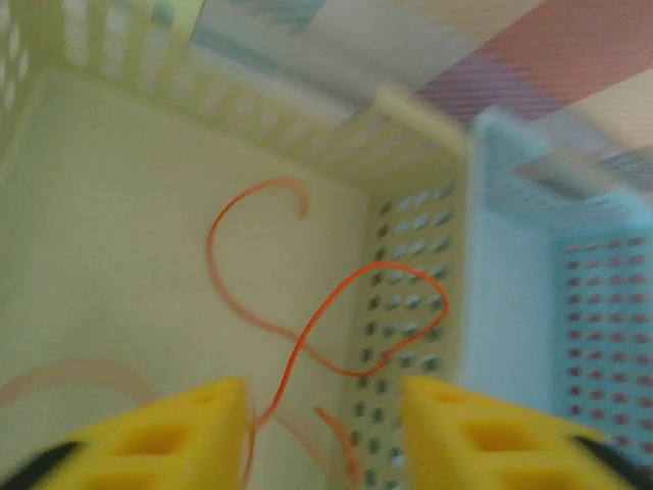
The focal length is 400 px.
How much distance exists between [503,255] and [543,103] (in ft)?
0.391

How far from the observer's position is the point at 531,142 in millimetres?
230

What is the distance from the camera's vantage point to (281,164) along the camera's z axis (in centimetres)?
23.7

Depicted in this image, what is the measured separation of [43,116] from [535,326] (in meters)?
0.366

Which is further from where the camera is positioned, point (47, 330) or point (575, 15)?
point (575, 15)

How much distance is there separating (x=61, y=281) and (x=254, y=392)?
10.8 cm

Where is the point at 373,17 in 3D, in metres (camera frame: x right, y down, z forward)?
(0.029, -0.126, 0.219)

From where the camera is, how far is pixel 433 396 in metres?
0.078

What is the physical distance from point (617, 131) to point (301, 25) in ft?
0.784

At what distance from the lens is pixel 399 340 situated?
21.2 cm

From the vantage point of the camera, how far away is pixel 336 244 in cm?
25.0

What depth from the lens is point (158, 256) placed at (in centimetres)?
19.8

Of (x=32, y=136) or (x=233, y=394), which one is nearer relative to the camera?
(x=233, y=394)

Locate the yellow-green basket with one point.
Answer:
(408, 255)

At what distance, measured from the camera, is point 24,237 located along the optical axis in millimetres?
172

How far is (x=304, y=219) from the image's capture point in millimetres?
242

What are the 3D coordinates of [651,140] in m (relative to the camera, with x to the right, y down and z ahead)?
(0.245, -0.079, 0.294)

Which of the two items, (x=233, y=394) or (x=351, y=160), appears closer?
(x=233, y=394)
